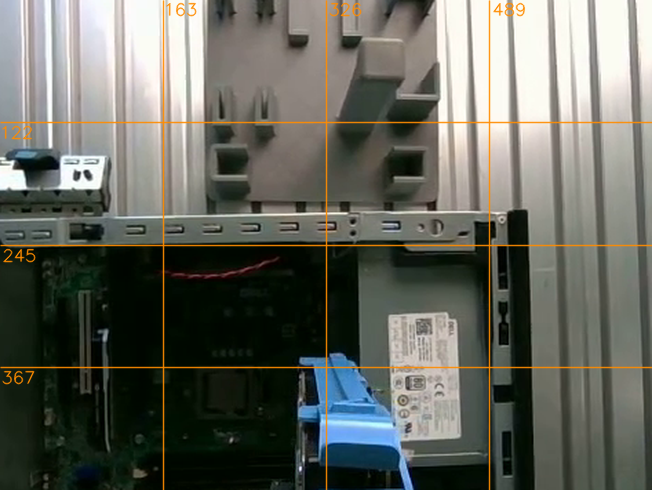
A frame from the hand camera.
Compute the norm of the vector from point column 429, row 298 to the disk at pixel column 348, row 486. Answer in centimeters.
about 23.2 cm
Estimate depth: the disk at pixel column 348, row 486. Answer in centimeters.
about 11.0 cm
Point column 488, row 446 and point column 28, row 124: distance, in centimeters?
about 45.7 cm
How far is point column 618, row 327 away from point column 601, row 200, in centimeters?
about 11.9 cm
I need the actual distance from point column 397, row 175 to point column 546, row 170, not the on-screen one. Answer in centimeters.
about 14.8 cm
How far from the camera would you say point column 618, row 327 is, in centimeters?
about 50.5 cm
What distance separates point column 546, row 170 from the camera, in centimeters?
about 51.5 cm
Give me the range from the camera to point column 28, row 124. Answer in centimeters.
about 48.3 cm
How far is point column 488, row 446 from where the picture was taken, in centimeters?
about 32.6 cm
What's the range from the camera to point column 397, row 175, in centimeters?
about 47.8 cm
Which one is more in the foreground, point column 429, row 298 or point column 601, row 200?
point column 429, row 298
